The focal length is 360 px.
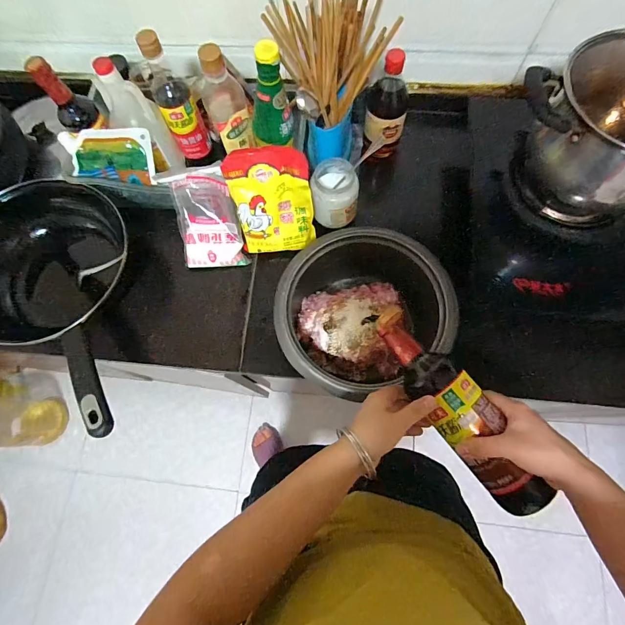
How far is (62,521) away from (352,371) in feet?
4.40

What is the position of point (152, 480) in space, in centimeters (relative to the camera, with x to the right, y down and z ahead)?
(-59.8, 62.7, 134.4)

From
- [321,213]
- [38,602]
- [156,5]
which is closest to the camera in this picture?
[321,213]

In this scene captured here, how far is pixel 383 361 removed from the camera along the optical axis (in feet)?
1.90

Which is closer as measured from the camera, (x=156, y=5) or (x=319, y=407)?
(x=156, y=5)

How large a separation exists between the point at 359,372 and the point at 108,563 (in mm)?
1308

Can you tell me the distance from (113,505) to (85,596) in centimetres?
28.9

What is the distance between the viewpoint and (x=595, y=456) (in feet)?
4.00

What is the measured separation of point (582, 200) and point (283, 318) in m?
0.46

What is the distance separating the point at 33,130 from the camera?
71.8cm

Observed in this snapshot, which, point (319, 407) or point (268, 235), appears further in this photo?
point (319, 407)

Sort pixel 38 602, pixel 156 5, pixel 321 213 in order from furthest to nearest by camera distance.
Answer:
pixel 38 602, pixel 156 5, pixel 321 213

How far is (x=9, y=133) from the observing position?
692 mm

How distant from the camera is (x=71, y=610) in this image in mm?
1235

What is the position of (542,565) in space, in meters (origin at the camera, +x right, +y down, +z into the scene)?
(0.761, 0.835, 1.190)

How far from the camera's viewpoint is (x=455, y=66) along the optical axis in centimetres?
73.6

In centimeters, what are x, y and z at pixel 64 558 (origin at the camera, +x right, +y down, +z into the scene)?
(-86.8, 86.3, 126.2)

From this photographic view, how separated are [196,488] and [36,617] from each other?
0.64 meters

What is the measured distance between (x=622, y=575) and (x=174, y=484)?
1.35 metres

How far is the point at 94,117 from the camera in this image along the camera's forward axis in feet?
1.99

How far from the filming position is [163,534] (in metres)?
1.30

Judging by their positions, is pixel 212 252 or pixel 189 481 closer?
pixel 212 252

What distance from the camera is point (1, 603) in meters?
1.22
